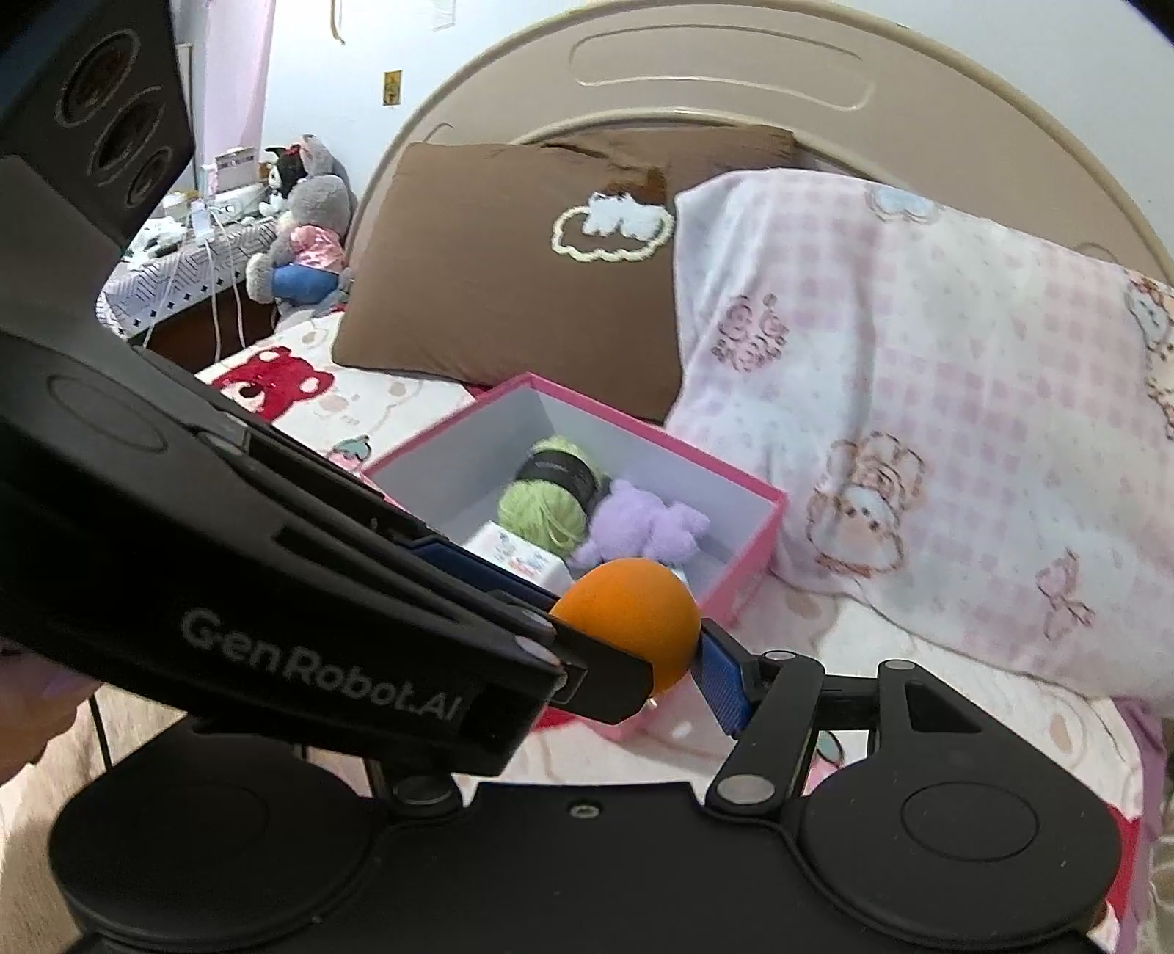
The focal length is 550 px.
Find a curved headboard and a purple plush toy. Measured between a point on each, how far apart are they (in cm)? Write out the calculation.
Curved headboard: at (874, 97), depth ≈ 38.3 cm
Purple plush toy: at (633, 521), depth ≈ 45.9 cm
Offset across the image ≈ 50.5 cm
Depth offset = 45.9 − 38.3 = 7.6 cm
Straight-line distance = √(offset across the image² + depth offset²) = √(50.5² + 7.6²) = 51.1 cm
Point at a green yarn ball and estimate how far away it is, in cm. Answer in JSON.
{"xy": [540, 511], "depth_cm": 45.9}
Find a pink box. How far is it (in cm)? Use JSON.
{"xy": [450, 475], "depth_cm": 51.6}
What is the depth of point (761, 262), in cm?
43.4
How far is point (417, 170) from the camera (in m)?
0.724
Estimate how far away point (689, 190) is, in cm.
48.9
